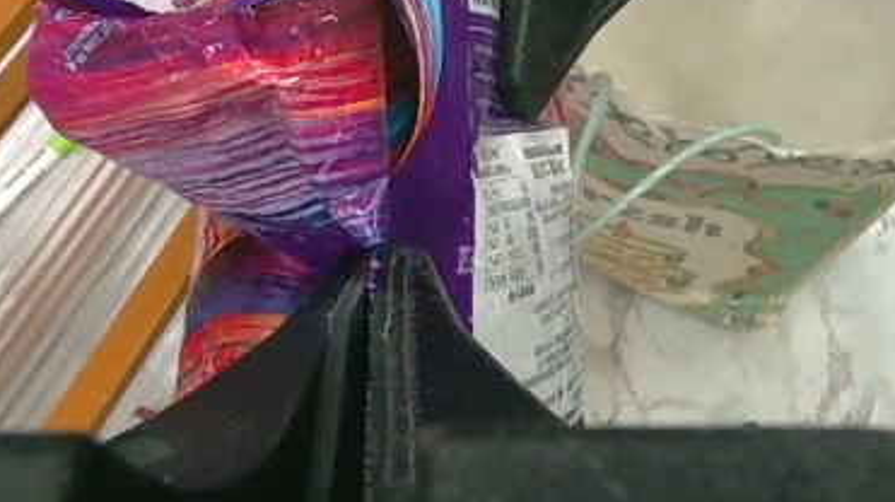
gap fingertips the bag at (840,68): 0.439 meters
